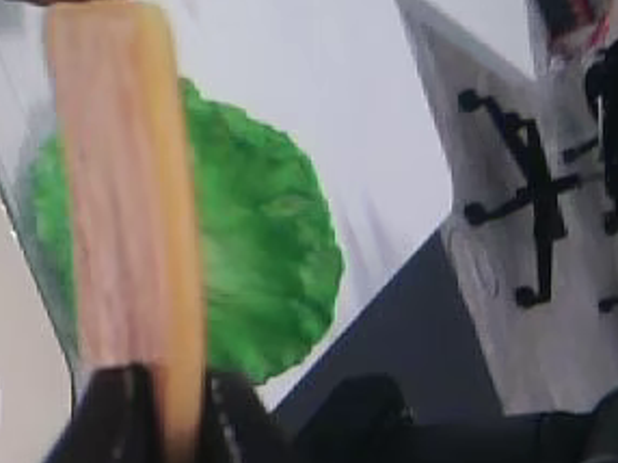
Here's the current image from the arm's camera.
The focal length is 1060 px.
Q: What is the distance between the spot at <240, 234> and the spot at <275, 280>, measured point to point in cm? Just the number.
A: 2.0
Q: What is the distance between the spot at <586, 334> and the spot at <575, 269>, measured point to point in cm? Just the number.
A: 23.3
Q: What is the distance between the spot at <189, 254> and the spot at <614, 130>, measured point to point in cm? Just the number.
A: 336.5
